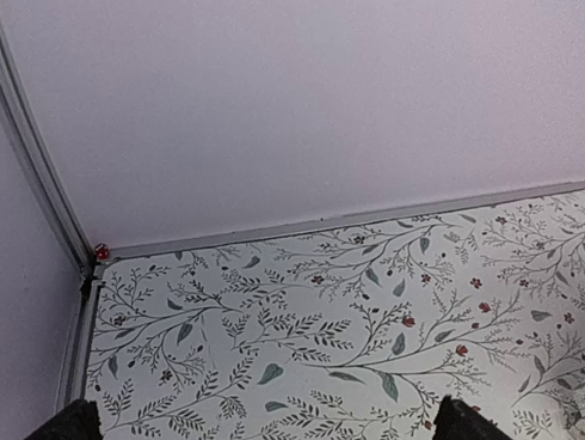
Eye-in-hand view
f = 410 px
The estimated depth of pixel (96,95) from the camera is 43 centimetres.
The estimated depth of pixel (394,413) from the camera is 38 centimetres.
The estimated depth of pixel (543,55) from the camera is 49 centimetres.
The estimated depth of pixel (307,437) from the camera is 37 centimetres.
